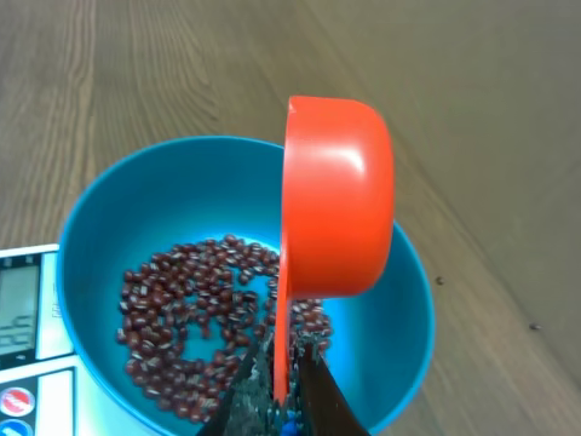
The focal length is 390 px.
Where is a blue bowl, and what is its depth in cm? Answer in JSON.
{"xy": [193, 191], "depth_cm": 23.4}
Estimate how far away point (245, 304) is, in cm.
22.4
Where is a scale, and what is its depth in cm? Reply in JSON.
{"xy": [7, 385], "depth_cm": 18.2}
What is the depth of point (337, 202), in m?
0.097
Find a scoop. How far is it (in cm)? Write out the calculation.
Position in the image: (338, 158)
Endpoints: (281, 248), (388, 254)
Span in pixels = √((388 − 281)² + (254 − 248)²) = 107 px
Real span ≈ 2.9 cm
Depth = focal length × real span ÷ span in pixels = 390 × 2.9 ÷ 107 = 10.6 cm
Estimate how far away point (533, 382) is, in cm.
31.6
